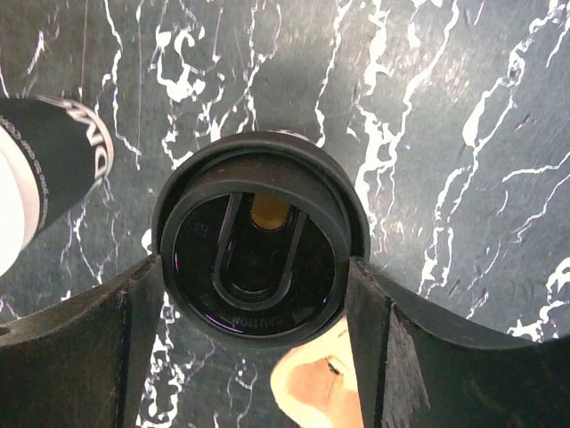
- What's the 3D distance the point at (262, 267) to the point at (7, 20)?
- 0.233 metres.
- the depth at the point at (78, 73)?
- 0.242 metres.
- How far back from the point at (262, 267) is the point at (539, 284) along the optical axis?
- 0.127 metres.
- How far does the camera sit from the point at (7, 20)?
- 0.234 metres.
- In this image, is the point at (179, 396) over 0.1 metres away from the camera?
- Yes.
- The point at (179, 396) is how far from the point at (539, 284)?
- 0.300 metres.
